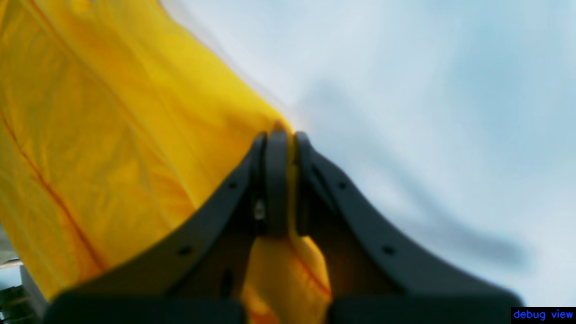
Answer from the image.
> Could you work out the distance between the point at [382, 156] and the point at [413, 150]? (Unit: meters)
0.016m
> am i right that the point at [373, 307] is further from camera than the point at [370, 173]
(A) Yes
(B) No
(B) No
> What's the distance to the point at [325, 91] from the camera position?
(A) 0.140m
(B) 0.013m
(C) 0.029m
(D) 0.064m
(A) 0.140m
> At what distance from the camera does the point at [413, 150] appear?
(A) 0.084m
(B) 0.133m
(B) 0.133m
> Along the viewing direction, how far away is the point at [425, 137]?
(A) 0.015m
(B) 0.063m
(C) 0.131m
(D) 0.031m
(C) 0.131m
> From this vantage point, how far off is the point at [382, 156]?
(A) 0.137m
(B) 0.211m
(A) 0.137m
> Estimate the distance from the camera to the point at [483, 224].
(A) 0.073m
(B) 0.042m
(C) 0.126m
(C) 0.126m
